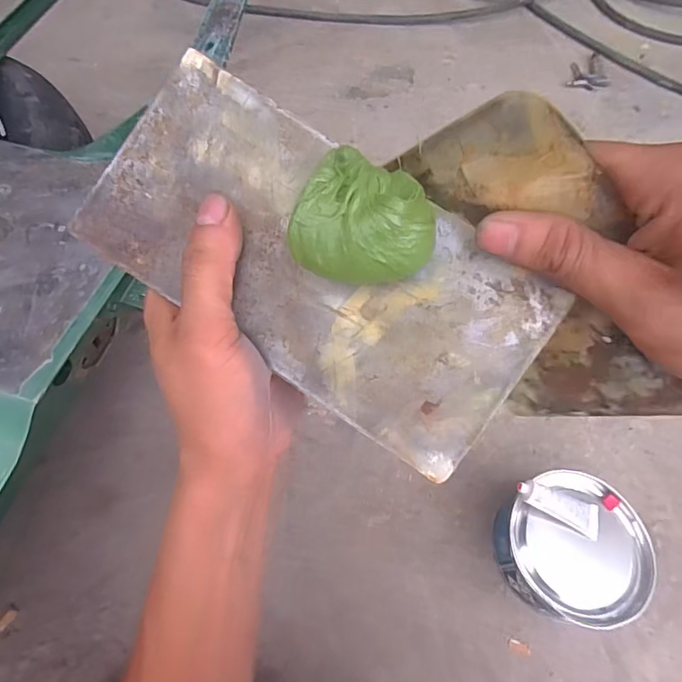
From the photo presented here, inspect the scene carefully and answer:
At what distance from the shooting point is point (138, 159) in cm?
20.8

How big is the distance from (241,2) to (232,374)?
0.765 metres

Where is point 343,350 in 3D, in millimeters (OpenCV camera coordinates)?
(1, 4, 209)

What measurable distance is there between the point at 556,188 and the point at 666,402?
122 mm

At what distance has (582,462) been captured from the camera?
2.111 ft

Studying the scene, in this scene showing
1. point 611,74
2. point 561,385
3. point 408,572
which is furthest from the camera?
point 611,74

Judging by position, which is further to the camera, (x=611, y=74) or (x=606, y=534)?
(x=611, y=74)

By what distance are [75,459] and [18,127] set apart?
45.5 centimetres

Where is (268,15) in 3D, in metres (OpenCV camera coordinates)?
(-0.175, -0.790, 1.123)

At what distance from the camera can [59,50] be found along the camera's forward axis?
1074mm

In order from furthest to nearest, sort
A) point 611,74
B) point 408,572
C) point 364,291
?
1. point 611,74
2. point 408,572
3. point 364,291

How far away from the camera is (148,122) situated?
0.678 ft

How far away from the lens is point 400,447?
20.6 centimetres

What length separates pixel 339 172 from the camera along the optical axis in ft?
0.621

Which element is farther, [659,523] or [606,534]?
[659,523]

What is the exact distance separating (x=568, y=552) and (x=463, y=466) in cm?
14.7

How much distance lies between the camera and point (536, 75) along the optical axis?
1.012m

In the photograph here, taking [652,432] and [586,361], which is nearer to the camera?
[586,361]

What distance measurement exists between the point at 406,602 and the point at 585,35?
4.090ft

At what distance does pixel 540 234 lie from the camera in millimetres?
174

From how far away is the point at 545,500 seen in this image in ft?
1.746

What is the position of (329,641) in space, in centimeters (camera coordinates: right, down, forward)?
(-1.3, 33.5, 54.1)

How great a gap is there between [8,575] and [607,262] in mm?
681
